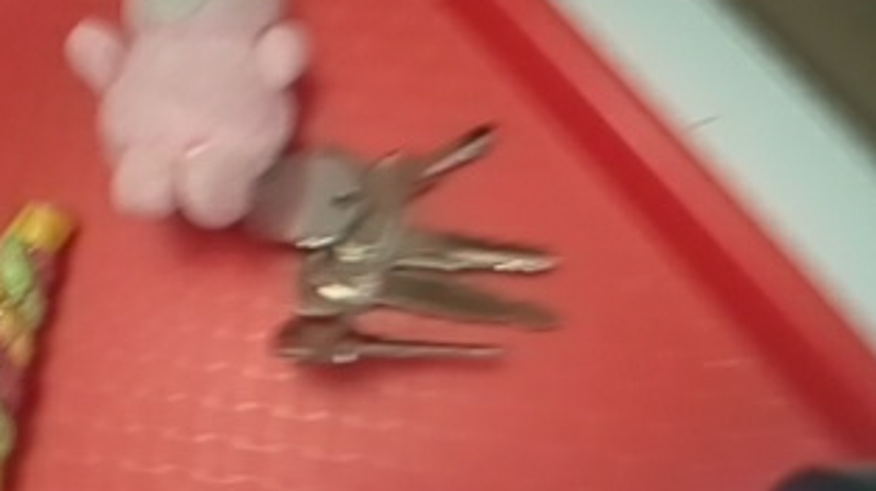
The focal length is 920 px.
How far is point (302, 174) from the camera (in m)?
0.218
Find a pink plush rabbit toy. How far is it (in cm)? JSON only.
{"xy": [207, 62], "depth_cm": 20.1}
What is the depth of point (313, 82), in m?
0.233
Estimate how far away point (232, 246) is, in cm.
22.2
